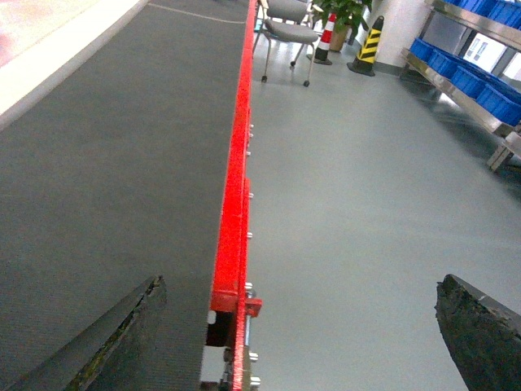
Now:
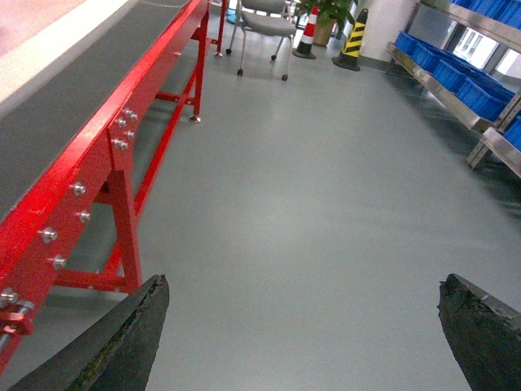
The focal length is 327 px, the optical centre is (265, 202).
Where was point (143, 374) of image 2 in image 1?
on the gripper
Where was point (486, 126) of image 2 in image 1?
[507, 131]
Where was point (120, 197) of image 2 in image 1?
hidden
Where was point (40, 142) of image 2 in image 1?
[206, 154]
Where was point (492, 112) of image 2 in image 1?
[513, 117]
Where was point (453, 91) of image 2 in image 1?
[473, 97]
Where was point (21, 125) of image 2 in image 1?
[183, 139]
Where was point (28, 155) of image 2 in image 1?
[204, 166]
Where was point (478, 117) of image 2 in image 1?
[499, 122]
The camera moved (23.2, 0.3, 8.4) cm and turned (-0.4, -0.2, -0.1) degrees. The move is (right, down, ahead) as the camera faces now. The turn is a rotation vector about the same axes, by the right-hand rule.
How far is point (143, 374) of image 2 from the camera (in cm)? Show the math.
Match in image 1: it moves with the camera, so can't triangulate
Depth: about 8.5 cm
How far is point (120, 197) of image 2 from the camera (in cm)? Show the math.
Match in image 1: hidden, so can't triangulate
Depth: about 74.2 cm
